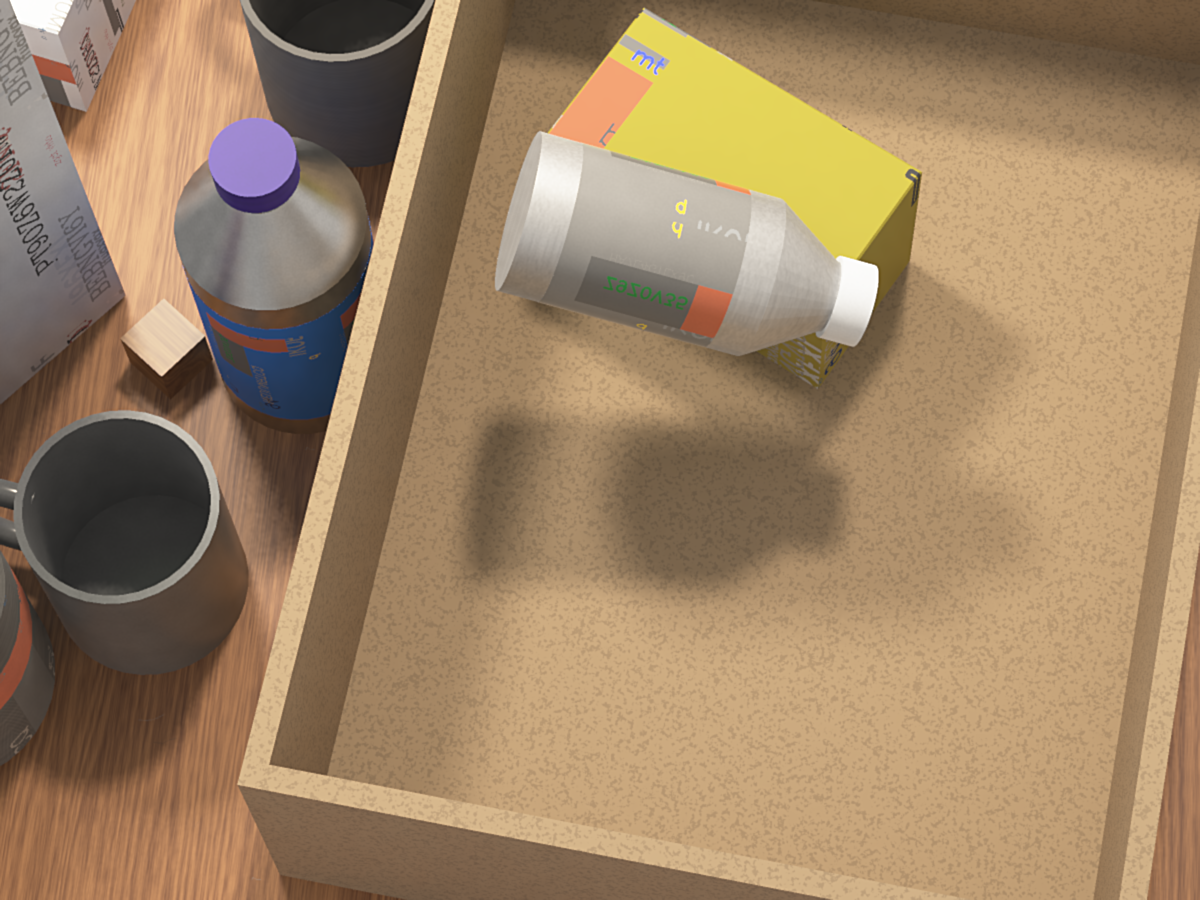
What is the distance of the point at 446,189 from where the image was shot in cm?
125.3

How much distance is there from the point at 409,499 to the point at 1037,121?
29.2 cm

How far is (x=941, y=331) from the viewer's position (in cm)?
128.1

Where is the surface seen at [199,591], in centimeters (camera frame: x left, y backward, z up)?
(14.4, -119.1, -5.1)

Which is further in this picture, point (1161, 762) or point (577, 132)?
point (577, 132)

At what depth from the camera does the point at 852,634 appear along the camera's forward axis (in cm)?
123.6

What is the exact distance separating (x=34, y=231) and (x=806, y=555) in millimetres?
310

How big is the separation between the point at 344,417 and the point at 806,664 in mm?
207

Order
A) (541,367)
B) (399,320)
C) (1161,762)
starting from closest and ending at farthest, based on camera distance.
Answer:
(1161,762) < (399,320) < (541,367)

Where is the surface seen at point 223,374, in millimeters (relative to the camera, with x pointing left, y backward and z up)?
(143, -1257, 29)

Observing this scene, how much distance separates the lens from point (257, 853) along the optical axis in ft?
3.986

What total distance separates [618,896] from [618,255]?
22.0cm

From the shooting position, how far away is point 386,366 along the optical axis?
1191 millimetres

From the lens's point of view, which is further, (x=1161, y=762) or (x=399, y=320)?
(x=399, y=320)

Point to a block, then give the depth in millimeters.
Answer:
(167, 348), 1265 millimeters

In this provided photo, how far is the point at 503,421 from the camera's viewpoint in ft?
4.173

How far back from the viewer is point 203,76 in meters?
1.334

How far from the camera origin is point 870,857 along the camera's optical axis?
120.5 centimetres
